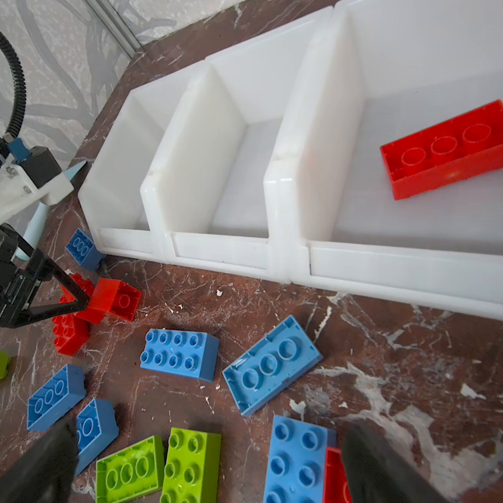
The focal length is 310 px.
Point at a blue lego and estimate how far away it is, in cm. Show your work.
Location: (59, 395)
Edges: (27, 423), (83, 373)
Apparent span = √((83 − 27)² + (423 − 373)²) = 75 px
Actual span ≈ 7.4 cm
Depth = focal length × actual span ÷ apparent span = 310 × 7.4 ÷ 75 = 30.6 cm
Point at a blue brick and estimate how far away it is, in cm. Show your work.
Location: (282, 355)
Edges: (231, 395), (307, 336)
Apparent span = √((307 − 231)² + (395 − 336)²) = 96 px
Actual span ≈ 6.4 cm
Depth = focal length × actual span ÷ apparent span = 310 × 6.4 ÷ 96 = 20.7 cm
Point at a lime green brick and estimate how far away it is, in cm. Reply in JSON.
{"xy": [129, 471], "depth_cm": 24.1}
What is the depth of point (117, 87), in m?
0.65
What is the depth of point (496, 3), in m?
0.18
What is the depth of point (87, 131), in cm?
71.1
